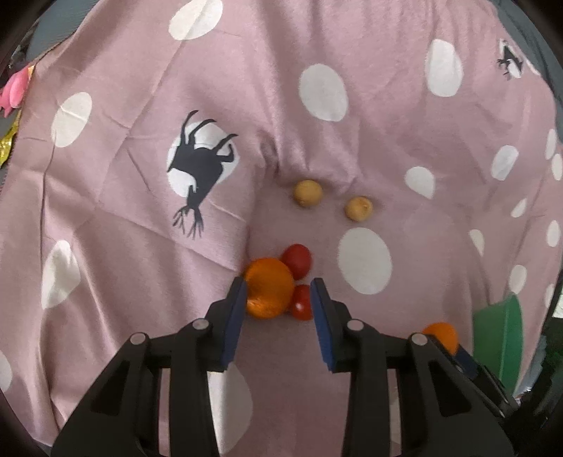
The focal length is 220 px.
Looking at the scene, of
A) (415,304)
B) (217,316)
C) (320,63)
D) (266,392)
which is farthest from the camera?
(415,304)

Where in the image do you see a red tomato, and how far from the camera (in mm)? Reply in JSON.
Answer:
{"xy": [302, 302], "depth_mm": 144}

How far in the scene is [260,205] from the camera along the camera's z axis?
0.627 ft

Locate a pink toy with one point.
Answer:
(14, 88)

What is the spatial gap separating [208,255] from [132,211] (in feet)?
0.277

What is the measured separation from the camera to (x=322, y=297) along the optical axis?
10.1 centimetres

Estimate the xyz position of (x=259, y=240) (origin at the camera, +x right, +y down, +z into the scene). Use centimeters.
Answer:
(-1.9, 0.9, 17.8)

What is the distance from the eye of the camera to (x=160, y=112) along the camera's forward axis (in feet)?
0.545

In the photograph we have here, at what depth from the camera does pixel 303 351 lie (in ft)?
0.492

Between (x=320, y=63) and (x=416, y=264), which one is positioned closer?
(x=320, y=63)

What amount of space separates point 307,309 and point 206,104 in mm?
198

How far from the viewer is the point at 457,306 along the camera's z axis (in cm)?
19.0

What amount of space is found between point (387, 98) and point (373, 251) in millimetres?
184

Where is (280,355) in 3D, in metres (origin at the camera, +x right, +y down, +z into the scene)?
(-0.001, 0.095, 0.144)

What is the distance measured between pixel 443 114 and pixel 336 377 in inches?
12.45

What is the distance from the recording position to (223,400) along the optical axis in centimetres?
9.6

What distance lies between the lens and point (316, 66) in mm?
179

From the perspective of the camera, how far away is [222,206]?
14.6cm

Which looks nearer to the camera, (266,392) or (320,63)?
(266,392)
